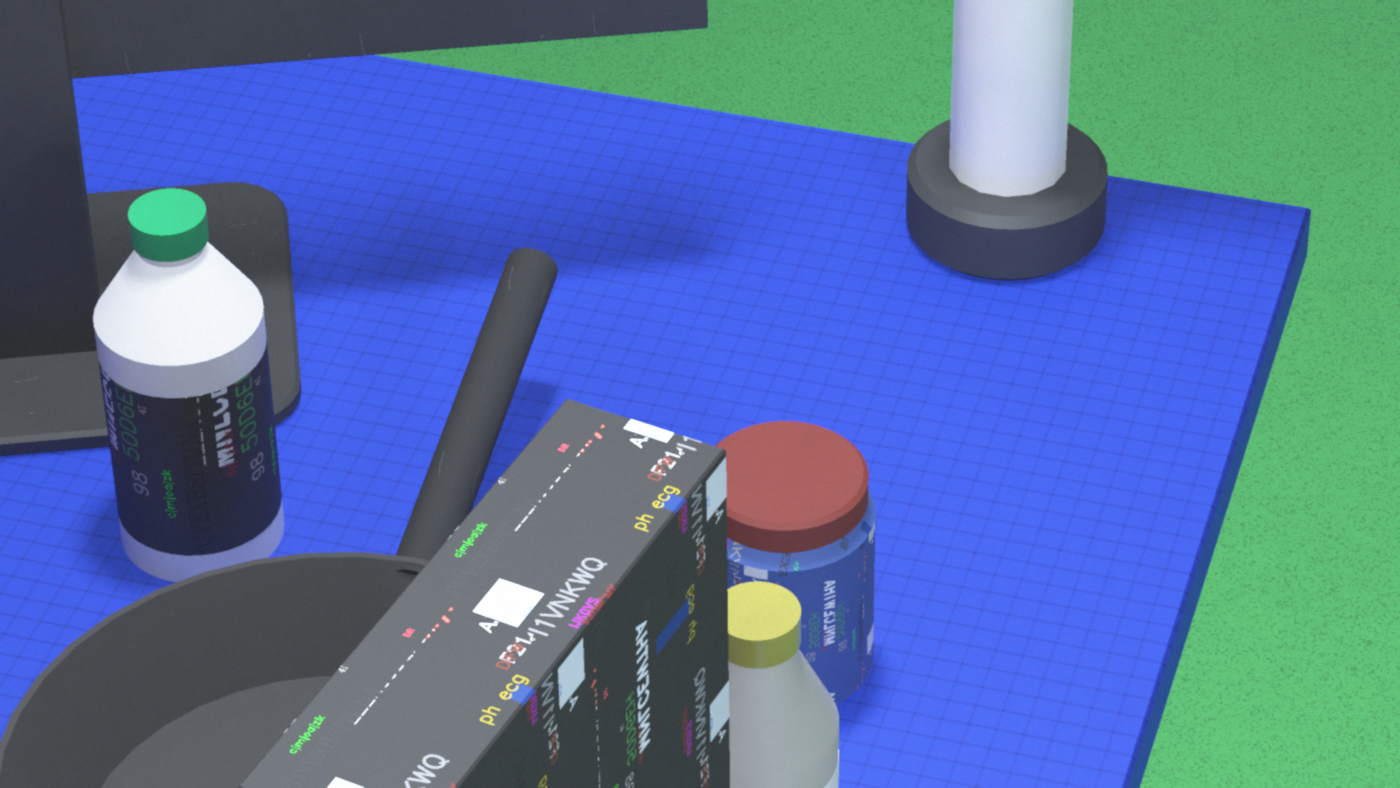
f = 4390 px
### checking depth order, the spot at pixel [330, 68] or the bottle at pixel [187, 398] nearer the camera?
Pretty sure it's the bottle at pixel [187, 398].

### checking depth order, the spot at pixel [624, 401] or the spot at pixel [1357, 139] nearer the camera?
Pretty sure it's the spot at pixel [624, 401].

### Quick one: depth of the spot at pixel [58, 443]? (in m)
It's roughly 1.83m from the lens.

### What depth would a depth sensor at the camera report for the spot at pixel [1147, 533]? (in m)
About 1.78m from the camera.

